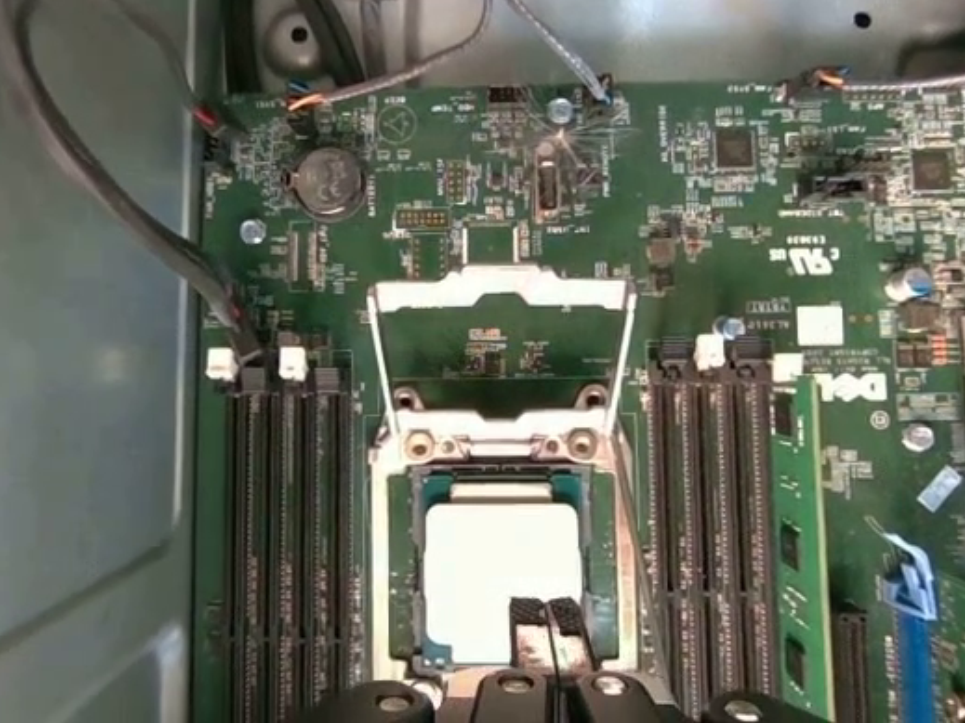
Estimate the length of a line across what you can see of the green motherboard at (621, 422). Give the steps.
Physical size ~ 16.8 cm
Edge pixels: (621, 84), (621, 658)
Size in pixels = 658 - 84 = 574 px
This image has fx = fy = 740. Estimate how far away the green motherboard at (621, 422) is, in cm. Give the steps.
Distance from the camera = focal length * physical size / size in pixels = 740 * 16.8 / 574 = 21.7 cm
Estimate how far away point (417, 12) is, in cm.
24.7
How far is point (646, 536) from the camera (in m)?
0.211
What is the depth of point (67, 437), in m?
0.158
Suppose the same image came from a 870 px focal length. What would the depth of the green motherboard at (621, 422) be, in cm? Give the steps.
Distance from the camera = focal length * physical size / size in pixels = 870 * 16.8 / 574 = 25.5 cm
